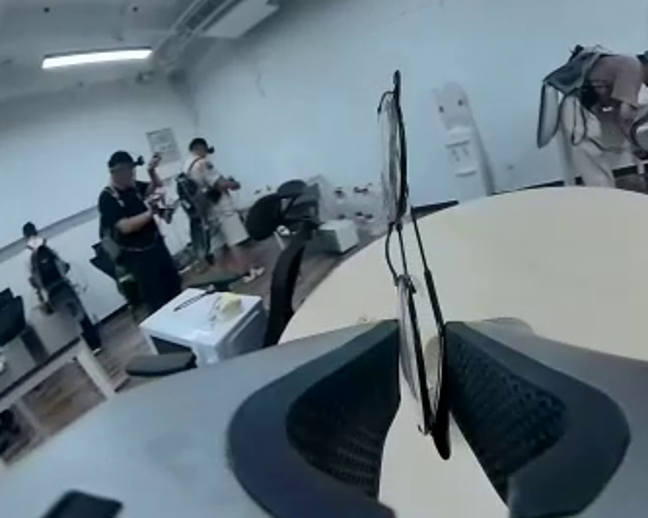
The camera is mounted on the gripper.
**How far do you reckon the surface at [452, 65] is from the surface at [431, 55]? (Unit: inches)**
9.3 inches

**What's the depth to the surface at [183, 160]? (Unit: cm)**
452.2 centimeters

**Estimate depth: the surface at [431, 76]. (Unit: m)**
2.286 meters

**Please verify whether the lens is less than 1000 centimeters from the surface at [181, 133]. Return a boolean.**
true

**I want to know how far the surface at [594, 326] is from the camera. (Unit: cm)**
34.8 centimeters

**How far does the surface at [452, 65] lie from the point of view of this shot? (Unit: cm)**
211.5 centimeters

